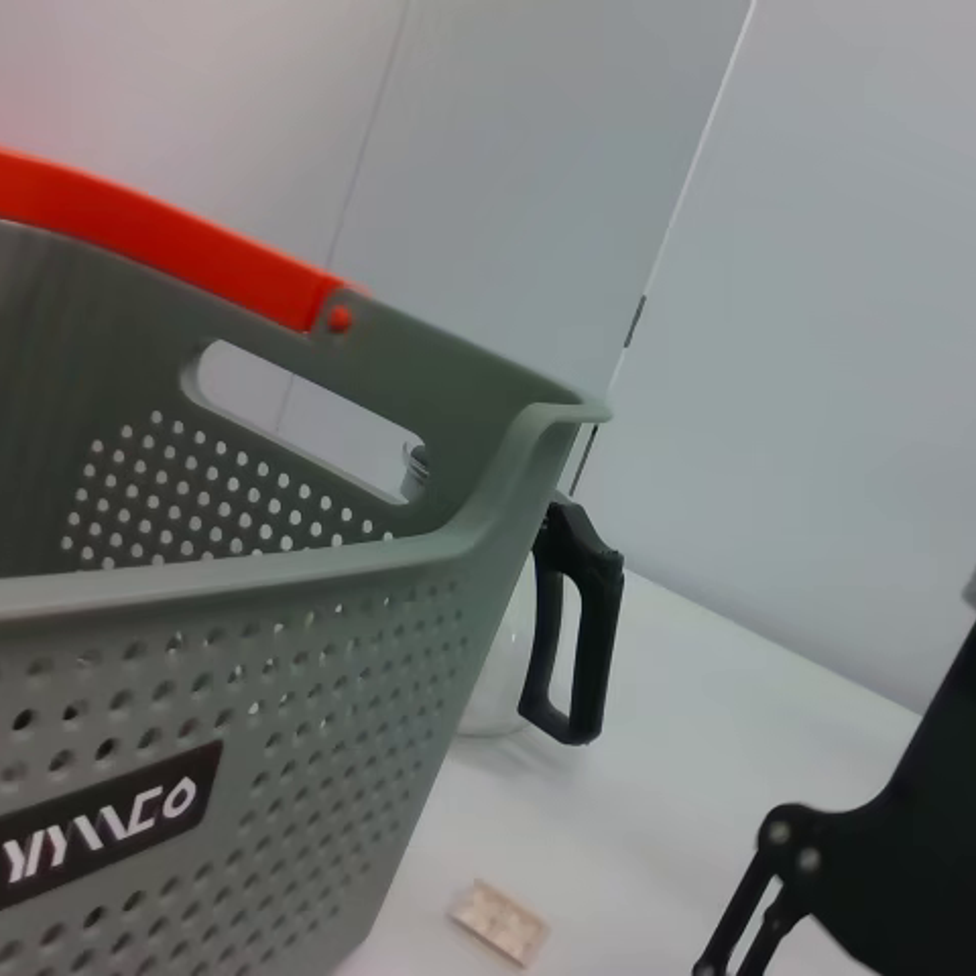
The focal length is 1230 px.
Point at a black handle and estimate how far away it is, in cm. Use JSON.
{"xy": [570, 550], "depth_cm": 55.5}
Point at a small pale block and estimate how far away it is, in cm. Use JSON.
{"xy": [489, 913], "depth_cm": 44.1}
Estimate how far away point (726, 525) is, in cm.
95.9
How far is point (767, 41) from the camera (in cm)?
91.9
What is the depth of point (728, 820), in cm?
59.9
